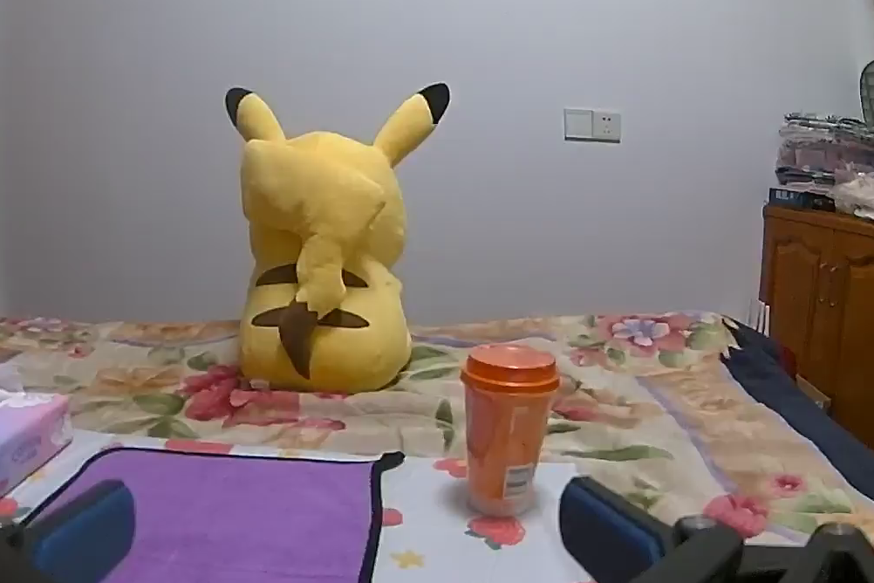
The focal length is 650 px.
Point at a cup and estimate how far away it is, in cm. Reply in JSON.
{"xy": [509, 428], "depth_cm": 49.7}
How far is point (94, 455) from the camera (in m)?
0.615
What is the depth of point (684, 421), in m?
0.736
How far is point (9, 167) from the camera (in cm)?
189.1
